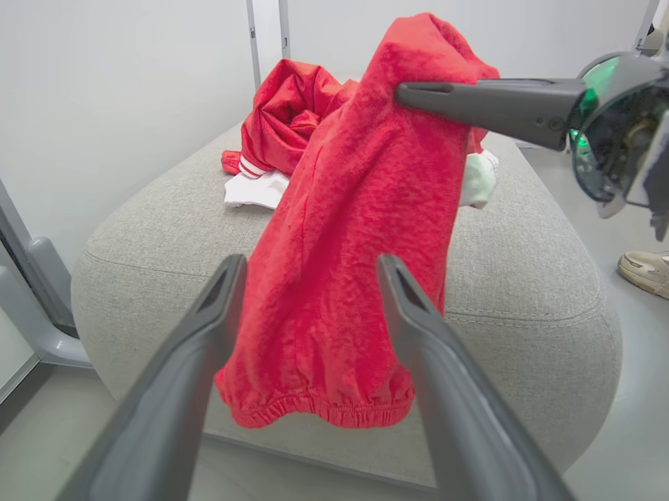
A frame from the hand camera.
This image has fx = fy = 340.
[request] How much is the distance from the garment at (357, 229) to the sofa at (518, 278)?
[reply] 6.6 inches
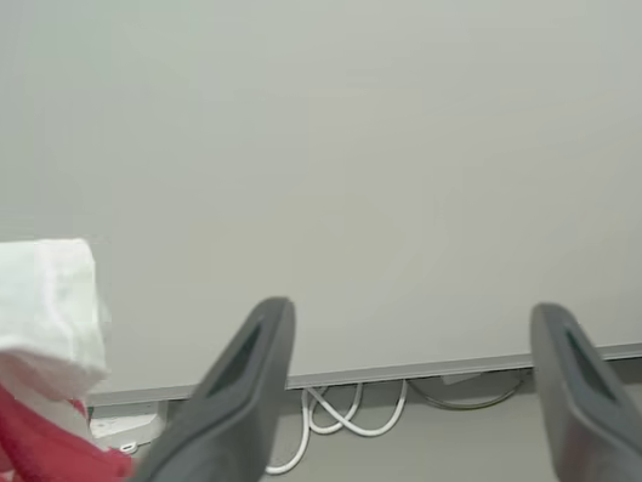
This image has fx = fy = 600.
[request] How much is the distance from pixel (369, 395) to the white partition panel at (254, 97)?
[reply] 16.3 inches
